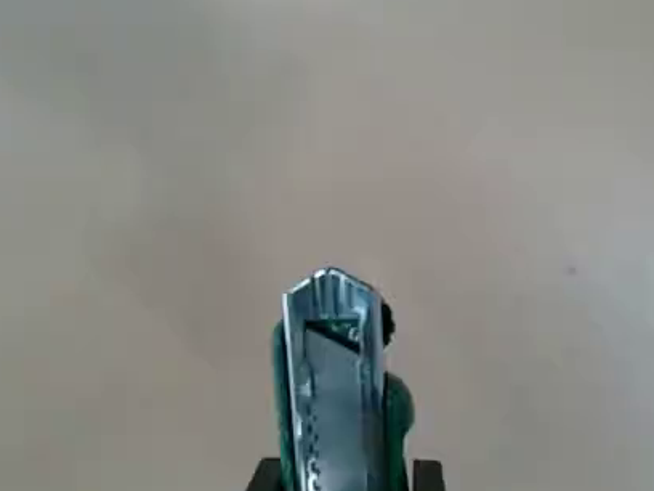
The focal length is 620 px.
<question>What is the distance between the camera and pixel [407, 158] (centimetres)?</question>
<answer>32.2 cm</answer>
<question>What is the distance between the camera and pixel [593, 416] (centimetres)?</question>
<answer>34.4 cm</answer>
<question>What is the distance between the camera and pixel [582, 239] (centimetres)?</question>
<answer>31.9 cm</answer>
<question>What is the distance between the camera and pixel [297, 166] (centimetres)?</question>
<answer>33.1 cm</answer>
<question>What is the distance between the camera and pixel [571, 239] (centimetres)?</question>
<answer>32.0 cm</answer>
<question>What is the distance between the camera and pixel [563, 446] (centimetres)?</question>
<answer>35.1 cm</answer>
